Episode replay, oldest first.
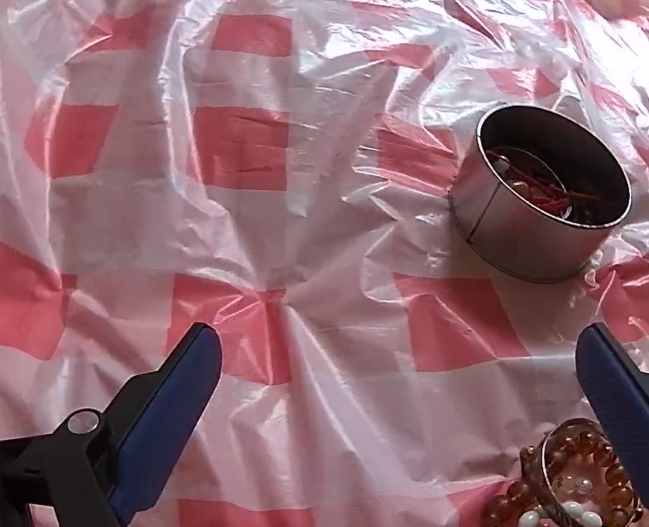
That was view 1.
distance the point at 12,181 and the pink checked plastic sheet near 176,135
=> It's about 97 mm.
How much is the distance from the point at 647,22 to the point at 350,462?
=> approx 722 mm
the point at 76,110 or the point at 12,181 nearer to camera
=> Looks like the point at 12,181.
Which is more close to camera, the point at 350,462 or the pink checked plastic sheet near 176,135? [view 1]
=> The nearer one is the point at 350,462.
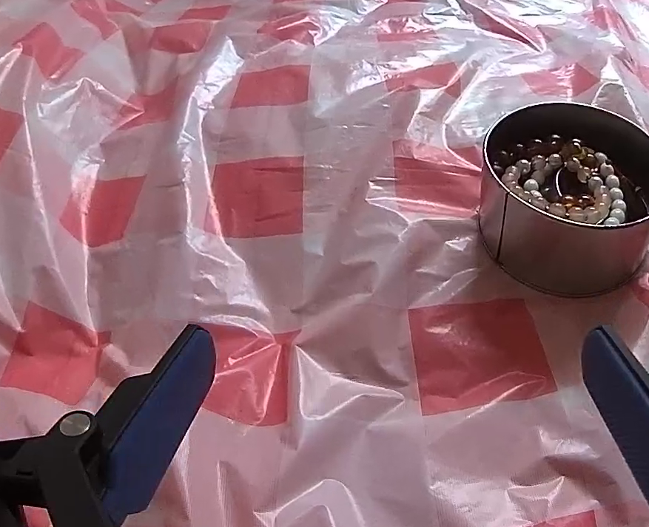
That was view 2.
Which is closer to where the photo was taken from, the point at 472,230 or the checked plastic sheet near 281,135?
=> Closer: the point at 472,230
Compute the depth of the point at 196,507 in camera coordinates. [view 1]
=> Close to 139 mm.
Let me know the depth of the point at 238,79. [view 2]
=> It's roughly 332 mm from the lens.
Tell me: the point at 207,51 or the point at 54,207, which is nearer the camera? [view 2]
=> The point at 54,207 is in front.
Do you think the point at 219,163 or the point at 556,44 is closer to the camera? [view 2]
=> The point at 219,163 is nearer the lens.
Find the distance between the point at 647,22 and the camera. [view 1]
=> 489 mm.
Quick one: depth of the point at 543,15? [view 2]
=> Somewhere near 382 mm.
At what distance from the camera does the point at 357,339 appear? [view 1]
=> 196 mm.
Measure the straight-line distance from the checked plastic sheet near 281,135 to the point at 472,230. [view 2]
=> Around 136 mm.
